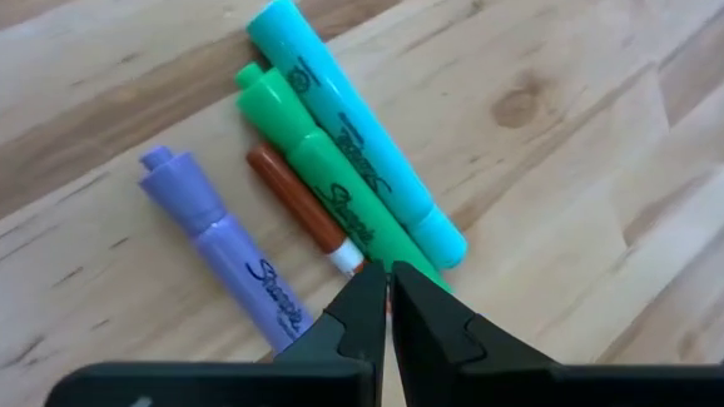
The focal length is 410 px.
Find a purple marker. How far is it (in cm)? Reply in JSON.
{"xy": [175, 184], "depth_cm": 12.3}
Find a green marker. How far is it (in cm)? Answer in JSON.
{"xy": [268, 102], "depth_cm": 13.1}
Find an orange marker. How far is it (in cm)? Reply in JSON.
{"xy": [266, 159], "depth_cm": 13.9}
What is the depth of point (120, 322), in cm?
13.3
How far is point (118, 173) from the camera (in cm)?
12.8
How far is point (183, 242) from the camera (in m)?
0.14
